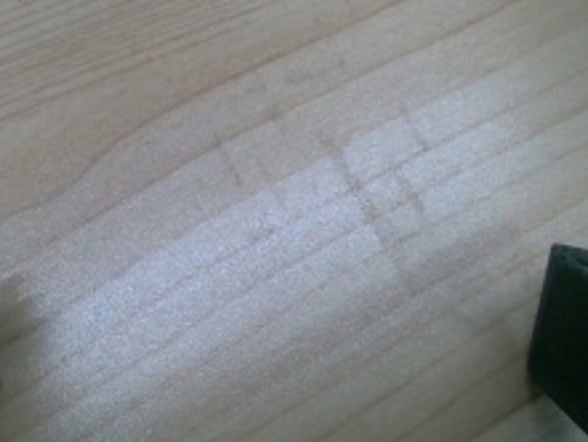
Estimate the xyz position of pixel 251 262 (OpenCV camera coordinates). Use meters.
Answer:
(-0.008, 0.007, 0.104)

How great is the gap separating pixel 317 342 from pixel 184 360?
0.023 m

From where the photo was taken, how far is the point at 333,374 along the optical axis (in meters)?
0.100

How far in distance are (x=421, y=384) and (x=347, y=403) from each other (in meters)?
0.013

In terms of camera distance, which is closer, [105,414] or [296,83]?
[105,414]

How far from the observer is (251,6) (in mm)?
121

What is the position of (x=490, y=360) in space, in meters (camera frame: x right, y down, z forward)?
(0.033, 0.024, 0.105)

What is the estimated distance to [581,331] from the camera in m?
0.084

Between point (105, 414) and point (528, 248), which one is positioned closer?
point (105, 414)

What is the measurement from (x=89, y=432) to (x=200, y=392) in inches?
0.77

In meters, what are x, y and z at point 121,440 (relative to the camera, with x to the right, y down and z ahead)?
(-0.028, 0.036, 0.091)

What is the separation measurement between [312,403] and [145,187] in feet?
0.159

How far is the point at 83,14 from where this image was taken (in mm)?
115

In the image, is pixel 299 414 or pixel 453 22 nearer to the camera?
pixel 299 414

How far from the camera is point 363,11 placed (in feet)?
0.408

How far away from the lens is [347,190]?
4.37 inches

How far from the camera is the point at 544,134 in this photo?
0.396 feet

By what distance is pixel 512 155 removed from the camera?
0.388 ft

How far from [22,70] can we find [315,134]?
0.060 metres

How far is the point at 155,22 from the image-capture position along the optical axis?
11.7cm

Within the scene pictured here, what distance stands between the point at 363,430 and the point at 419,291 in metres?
0.026
